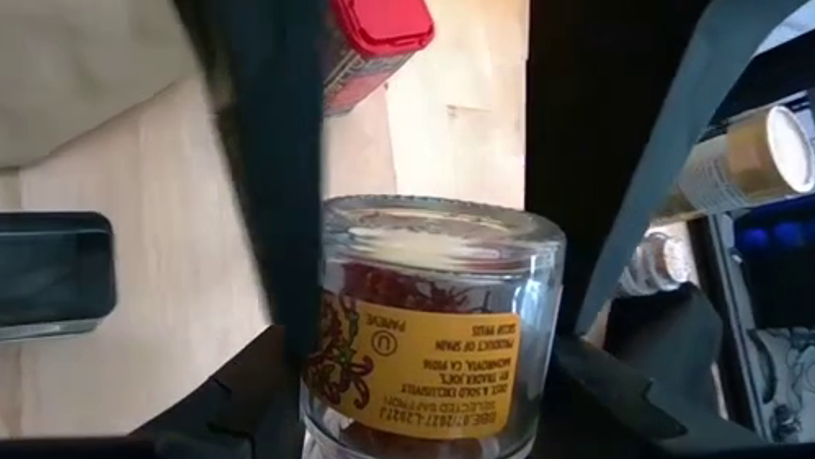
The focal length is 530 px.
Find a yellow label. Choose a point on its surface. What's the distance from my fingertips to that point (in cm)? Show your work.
Where the fingertips would meet: at (417, 333), depth ≈ 10.9 cm
Yellow label: at (412, 369), depth ≈ 7.1 cm
Ahead = object depth - fingertip depth = 7.1 - 10.9 = -3.8 cm
Right of the fingertips ≈ -0.4 cm
Down from the fingertips ≈ -0.1 cm
Total distance = √(ahead² + right² + down²) = √((-3.8)² + (-0.4)² + (-0.1)²) = 3.8 cm
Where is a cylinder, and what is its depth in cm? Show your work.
Location: (748, 167)
Edge pixels: (721, 136), (738, 207)
Size in the image = √((738 - 721)² + (207 - 136)²) = 73 px
Real size ≈ 5.0 cm
Distance = focal length × real size / size in the image = 530 × 5.0 / 73 = 36.3 cm
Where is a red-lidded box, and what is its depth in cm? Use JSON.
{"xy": [379, 18], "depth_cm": 22.5}
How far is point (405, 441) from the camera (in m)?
0.074
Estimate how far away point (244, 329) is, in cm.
25.0
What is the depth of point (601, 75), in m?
0.090
